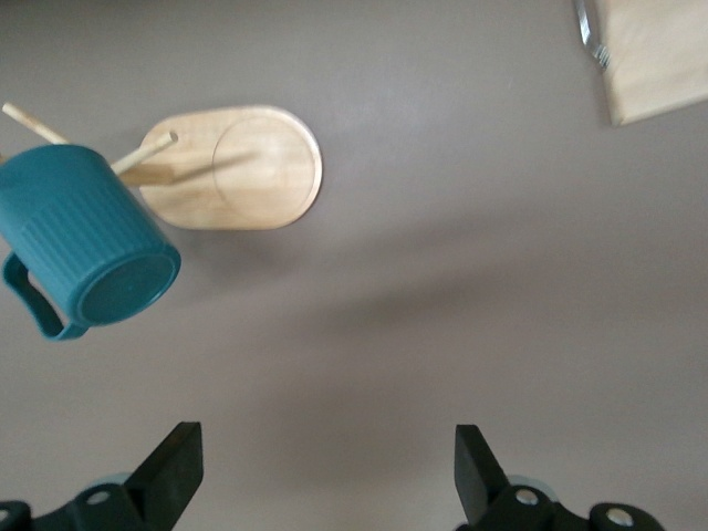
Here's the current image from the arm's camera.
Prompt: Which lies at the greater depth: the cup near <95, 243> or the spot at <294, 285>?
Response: The spot at <294, 285>

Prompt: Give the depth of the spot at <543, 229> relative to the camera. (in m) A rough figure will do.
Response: 0.50 metres

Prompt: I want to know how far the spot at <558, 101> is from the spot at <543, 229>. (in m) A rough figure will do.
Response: 0.14 metres

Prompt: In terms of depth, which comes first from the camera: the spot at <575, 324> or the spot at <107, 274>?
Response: The spot at <107, 274>

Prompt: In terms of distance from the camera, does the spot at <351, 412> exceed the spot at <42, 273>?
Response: Yes

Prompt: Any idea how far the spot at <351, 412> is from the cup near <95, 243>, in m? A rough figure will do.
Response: 0.40 metres

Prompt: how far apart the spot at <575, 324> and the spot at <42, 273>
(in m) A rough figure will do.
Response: 0.53 metres

